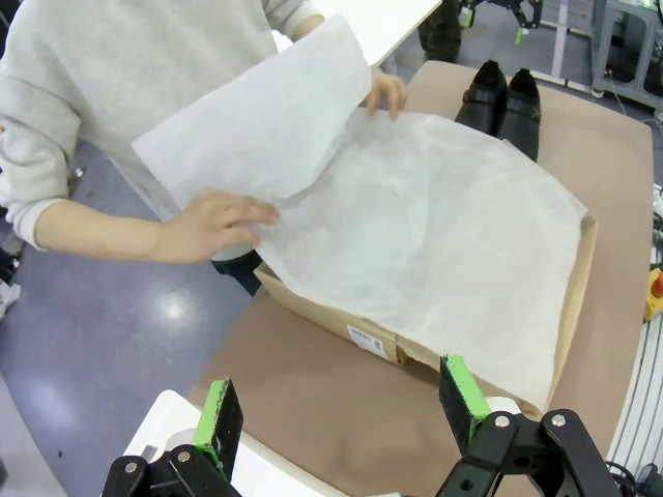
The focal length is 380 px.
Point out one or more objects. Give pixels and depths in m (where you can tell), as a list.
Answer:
- box (342, 328)
- shoes (502, 97): 0.645 m
- paper (445, 238)

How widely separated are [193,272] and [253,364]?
1.474 metres

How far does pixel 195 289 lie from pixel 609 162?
180.6 centimetres

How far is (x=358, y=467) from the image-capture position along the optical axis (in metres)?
0.441

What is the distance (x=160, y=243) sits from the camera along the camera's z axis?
1.332ft

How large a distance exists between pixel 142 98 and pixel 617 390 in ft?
2.552

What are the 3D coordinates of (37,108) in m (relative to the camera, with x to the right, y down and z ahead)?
(-0.378, -0.188, 0.351)

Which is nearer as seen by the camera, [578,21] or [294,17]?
[294,17]

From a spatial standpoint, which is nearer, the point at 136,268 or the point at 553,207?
the point at 553,207

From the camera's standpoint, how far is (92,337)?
71.85 inches

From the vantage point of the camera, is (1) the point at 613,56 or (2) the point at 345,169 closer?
(2) the point at 345,169

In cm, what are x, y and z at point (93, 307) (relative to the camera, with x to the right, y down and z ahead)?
(-143.2, 31.6, 193.9)

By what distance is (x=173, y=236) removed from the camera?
0.403 meters

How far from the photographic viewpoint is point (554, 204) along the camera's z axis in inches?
19.51

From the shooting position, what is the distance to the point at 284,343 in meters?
0.559

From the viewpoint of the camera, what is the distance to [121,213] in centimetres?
228.6

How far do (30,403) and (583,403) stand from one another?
2.673 m

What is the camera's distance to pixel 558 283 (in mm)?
460
